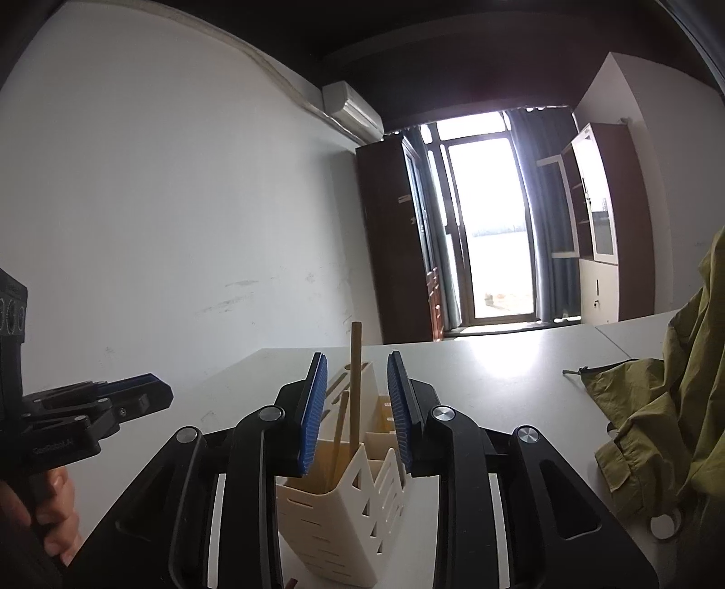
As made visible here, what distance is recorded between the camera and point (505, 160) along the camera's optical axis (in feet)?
8.536

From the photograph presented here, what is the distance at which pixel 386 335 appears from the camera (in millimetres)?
2424

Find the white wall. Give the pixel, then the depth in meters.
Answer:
(159, 204), 0.711 meters

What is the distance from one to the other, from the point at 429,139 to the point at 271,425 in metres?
3.633

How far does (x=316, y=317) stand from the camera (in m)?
1.528

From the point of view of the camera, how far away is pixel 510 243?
2820mm

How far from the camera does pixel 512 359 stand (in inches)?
22.47

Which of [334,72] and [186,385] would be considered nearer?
[186,385]

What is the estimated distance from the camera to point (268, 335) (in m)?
1.172

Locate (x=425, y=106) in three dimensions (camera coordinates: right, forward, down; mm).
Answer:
(688, 2467, -2071)

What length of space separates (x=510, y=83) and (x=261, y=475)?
3.299m

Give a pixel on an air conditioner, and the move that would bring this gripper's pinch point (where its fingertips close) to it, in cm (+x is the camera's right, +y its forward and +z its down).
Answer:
(354, 111), offset (-6.4, 176.3, -153.0)

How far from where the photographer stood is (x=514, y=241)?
2.790 metres

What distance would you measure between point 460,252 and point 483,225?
0.432 meters

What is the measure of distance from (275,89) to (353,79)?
1348mm

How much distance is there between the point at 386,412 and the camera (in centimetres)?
31.6

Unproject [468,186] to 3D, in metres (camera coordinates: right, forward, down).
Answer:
(1.241, 2.918, -1.296)

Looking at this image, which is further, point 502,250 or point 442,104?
point 502,250
